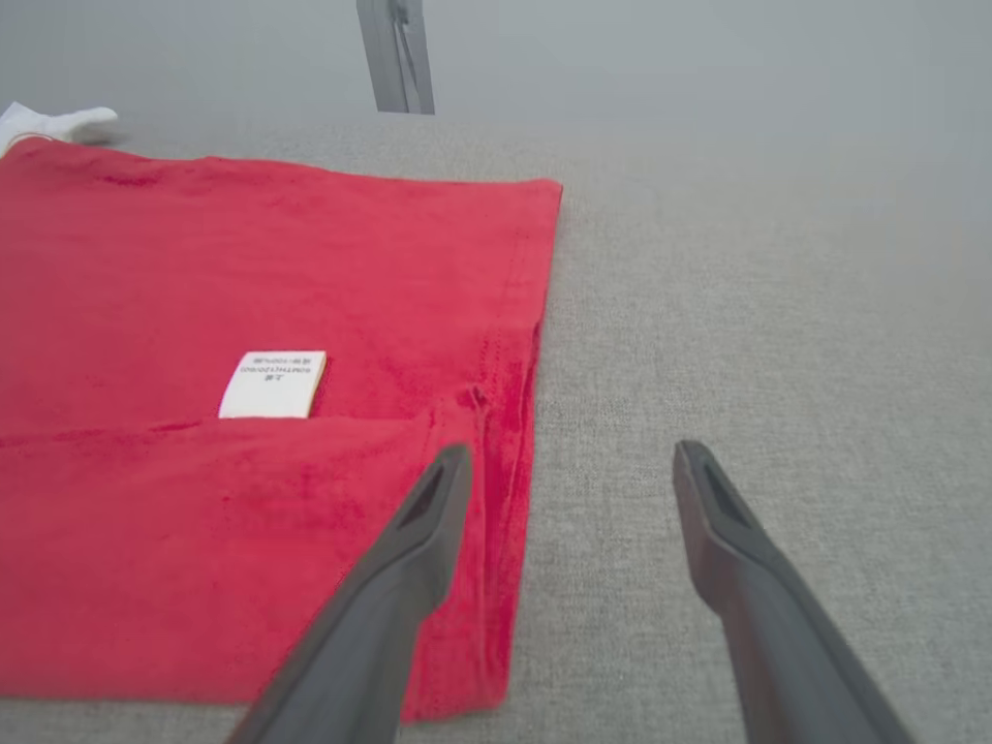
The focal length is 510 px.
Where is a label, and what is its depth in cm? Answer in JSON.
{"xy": [274, 383], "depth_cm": 16.1}
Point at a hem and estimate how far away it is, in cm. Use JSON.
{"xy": [525, 340], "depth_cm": 18.3}
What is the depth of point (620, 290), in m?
0.216
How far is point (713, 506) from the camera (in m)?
0.087
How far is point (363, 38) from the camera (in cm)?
56.9
